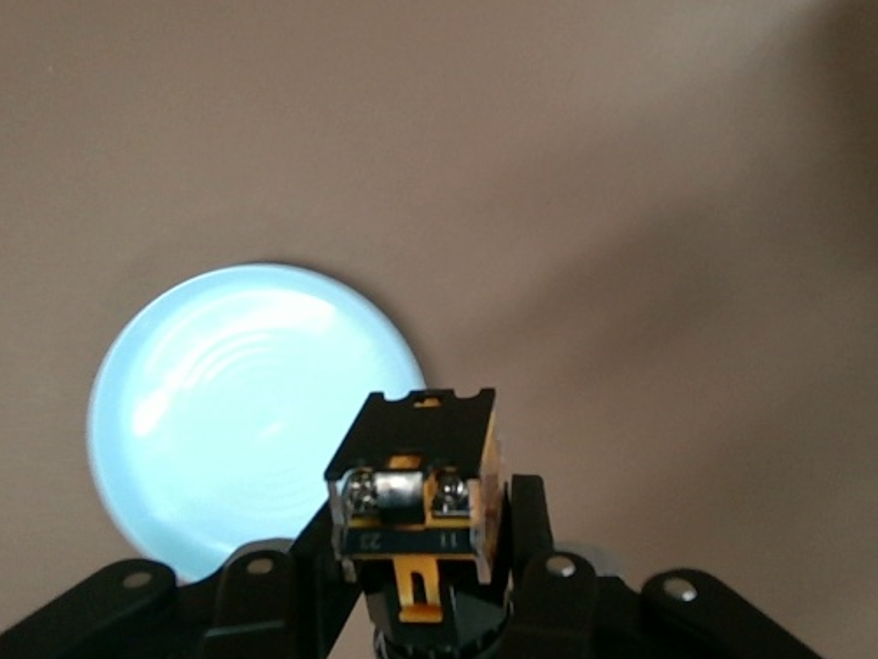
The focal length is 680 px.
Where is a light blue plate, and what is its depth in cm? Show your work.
Position in the image: (232, 389)
Endpoints: (124, 532), (337, 283)
Span in the image = √((337 − 124)² + (532 − 283)²) = 328 px
Physical span ≈ 18.1 cm
Depth = focal length × physical span / span in the image = 680 × 18.1 / 328 = 37.5 cm
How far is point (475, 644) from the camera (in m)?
0.124
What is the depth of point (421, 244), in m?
0.393
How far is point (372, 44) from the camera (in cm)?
38.7
